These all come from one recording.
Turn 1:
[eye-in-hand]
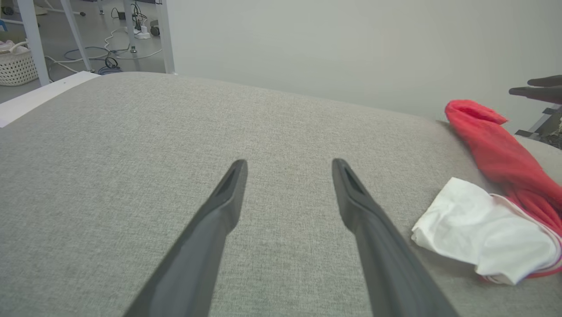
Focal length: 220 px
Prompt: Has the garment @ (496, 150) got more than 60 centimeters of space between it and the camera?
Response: Nope.

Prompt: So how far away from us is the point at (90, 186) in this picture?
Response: 18 centimeters.

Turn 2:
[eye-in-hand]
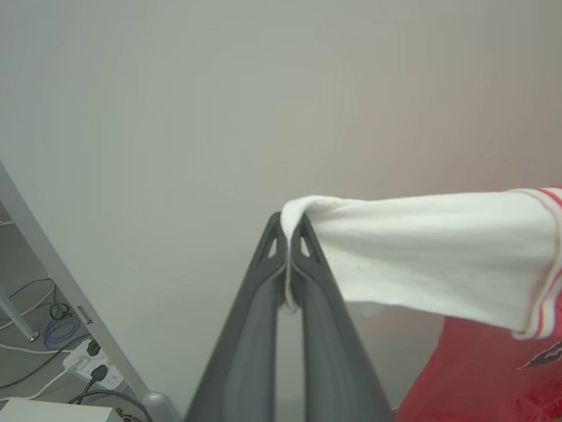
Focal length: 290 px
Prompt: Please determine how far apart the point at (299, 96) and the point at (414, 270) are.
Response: 23 centimeters.

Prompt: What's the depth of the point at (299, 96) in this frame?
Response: 30 centimeters.

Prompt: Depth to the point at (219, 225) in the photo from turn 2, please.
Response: 37 centimeters.

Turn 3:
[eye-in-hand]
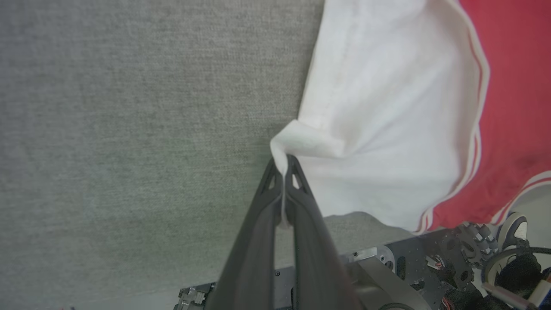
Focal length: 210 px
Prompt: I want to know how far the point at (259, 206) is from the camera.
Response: 7 centimeters.

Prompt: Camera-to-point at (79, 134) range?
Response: 9 centimeters.

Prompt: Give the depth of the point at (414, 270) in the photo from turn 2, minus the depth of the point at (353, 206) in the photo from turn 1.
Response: 6 centimeters.

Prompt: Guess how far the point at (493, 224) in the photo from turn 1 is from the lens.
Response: 17 centimeters.

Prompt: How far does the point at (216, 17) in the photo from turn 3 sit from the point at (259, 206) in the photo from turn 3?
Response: 8 centimeters.

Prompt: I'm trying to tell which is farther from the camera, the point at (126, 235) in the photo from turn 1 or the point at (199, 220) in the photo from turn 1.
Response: The point at (126, 235) in the photo from turn 1.

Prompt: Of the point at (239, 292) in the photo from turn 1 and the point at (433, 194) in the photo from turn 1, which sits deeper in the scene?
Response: The point at (433, 194) in the photo from turn 1.

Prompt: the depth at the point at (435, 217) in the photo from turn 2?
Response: 12 centimeters.

